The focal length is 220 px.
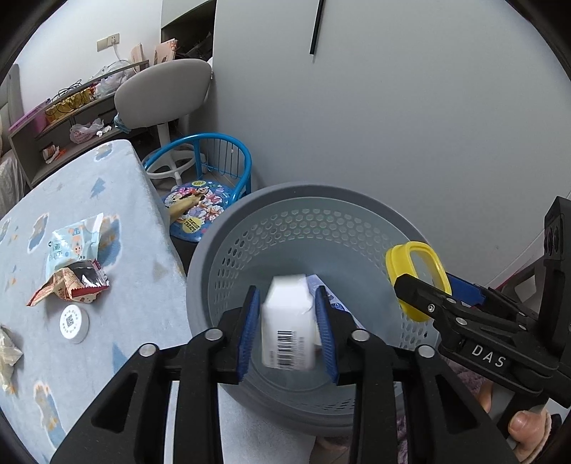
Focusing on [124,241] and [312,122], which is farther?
[312,122]

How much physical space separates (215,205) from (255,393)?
1.901 ft

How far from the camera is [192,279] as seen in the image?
161mm

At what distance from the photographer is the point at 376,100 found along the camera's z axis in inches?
11.25

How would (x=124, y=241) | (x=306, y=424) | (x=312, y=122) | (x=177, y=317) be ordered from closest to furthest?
(x=306, y=424), (x=177, y=317), (x=124, y=241), (x=312, y=122)

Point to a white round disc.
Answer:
(73, 323)

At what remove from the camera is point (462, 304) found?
0.323 ft

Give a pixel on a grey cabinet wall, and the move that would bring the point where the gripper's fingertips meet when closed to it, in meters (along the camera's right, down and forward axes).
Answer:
(393, 125), offset (0.173, -0.227, 0.159)

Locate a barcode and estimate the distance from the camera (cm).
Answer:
[286, 348], 11.3 cm

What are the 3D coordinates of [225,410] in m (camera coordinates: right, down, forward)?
(-0.045, 0.123, 0.123)

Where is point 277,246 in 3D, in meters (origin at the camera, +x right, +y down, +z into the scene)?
(-0.013, 0.004, 0.300)

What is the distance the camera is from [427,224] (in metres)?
0.323

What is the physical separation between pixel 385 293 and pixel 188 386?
0.291 meters

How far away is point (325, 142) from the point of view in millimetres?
419

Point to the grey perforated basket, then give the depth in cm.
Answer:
[200,271], 16.4 cm

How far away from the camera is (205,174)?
84.6 centimetres

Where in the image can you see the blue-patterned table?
(136,221)

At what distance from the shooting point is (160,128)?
2.401 ft

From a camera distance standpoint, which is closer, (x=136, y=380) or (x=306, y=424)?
(x=136, y=380)

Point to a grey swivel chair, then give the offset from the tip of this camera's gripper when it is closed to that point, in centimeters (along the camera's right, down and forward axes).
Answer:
(164, 93), offset (-39.5, -52.1, 37.4)

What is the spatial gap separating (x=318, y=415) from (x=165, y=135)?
1.038 metres

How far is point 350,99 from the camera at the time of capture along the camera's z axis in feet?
1.053

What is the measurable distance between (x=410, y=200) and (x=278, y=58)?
0.428 m
